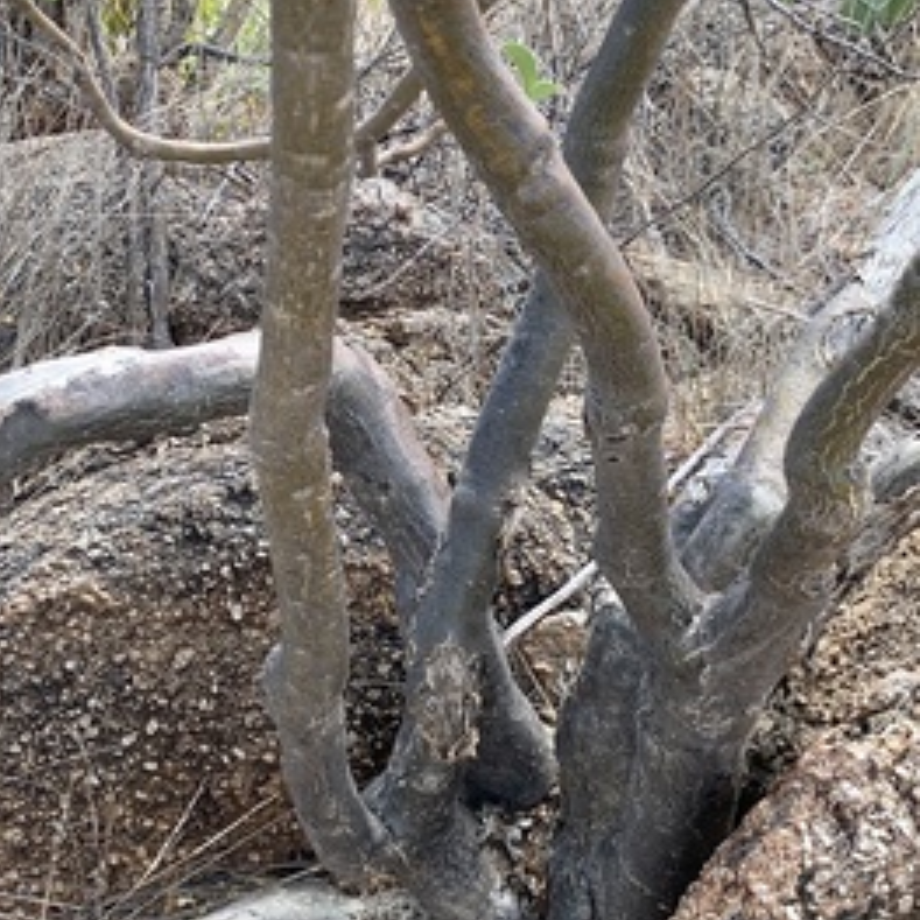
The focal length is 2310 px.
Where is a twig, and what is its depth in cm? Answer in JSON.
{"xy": [589, 568], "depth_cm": 172.9}
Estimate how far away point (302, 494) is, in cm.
129.3
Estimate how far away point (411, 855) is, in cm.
156.3
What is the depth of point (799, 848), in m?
1.42
